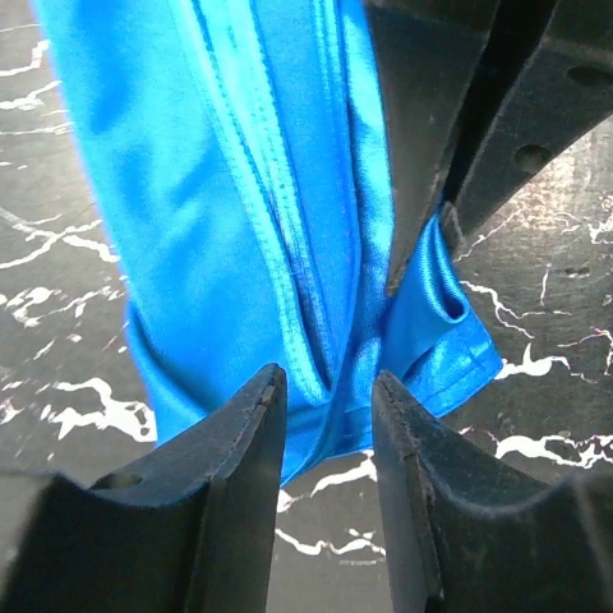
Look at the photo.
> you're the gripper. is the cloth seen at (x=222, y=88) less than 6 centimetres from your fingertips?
No
